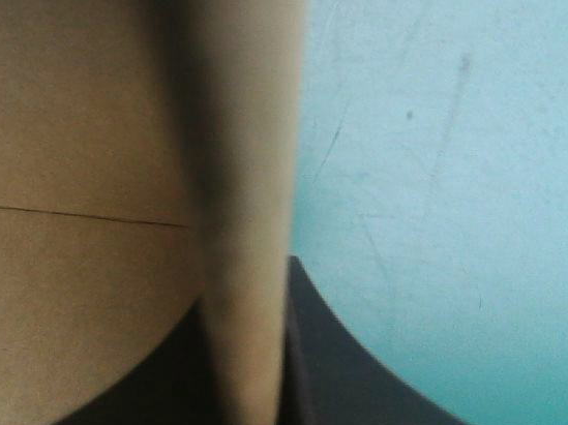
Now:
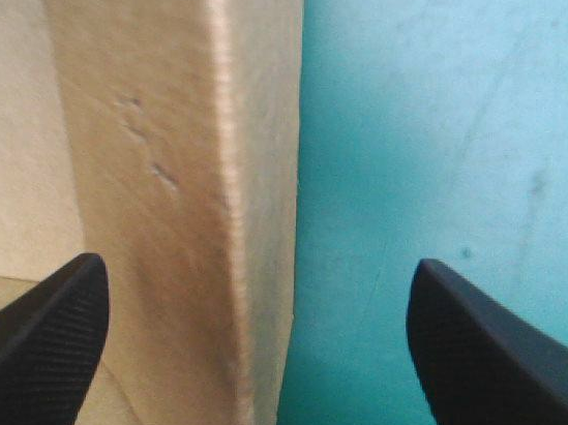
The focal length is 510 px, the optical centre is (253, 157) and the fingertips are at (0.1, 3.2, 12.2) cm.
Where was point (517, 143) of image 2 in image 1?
[451, 32]
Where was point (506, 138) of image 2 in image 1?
[444, 26]
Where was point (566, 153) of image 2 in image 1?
[486, 42]
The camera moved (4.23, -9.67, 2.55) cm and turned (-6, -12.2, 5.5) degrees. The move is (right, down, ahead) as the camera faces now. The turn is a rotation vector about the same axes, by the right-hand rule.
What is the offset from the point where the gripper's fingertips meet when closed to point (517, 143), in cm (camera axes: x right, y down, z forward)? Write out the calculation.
Match in image 1: (451, 32)
Lens distortion: small
Corrected for the turn = (451, 32) rotated by (6, 12.2, -5.5) degrees = (581, -72)
Parallax in y = -72 - 143 = -215 px
Pixels from centre = -72 - 157 = -229 px
Depth = (focal length * move down - pixels from centre * move ahead) / parallax = (510 * (-9.67) - (-229) * 2.55) / (-215) = (-4931.7 - (-583.95)) / (-215) = -4347.75 / (-215) = 20.2 cm
Right of the camera = (x - centre x) * depth / focal length = (517 - 253) * 20.2 / 510 = 10.5 cm
Down from the camera = (y - centre y) * depth / focal length = (143 - 157) * 20.2 / 510 = -0.6 cm
Offset = (right, down, depth) - fingertips = (10.5, -0.6, 20.2) - (0.1, 3.2, 12.2) = (10.4, -3.8, 8.0) cm
Between the fingers? no
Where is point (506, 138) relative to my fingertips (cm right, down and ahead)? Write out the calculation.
Match in image 1: (444, 26)
Lens distortion: small
Corrected for the turn = (444, 26) rotated by (6, 12.2, -5.5) degrees = (572, -78)
Parallax in y = -78 - 138 = -216 px
Pixels from centre = -78 - 157 = -235 px
Depth = (focal length * move down - pixels from centre * move ahead) / parallax = (510 * (-9.67) - (-235) * 2.55) / (-216) = (-4931.7 - (-599.25)) / (-216) = -4332.45 / (-216) = 20.1 cm
Right of the camera = (x - centre x) * depth / focal length = (506 - 253) * 20.1 / 510 = 10.0 cm
Down from the camera = (y - centre y) * depth / focal length = (138 - 157) * 20.1 / 510 = -0.7 cm
Offset = (right, down, depth) - fingertips = (10.0, -0.7, 20.1) - (0.1, 3.2, 12.2) = (9.9, -3.9, 7.9) cm
Between the fingers? no
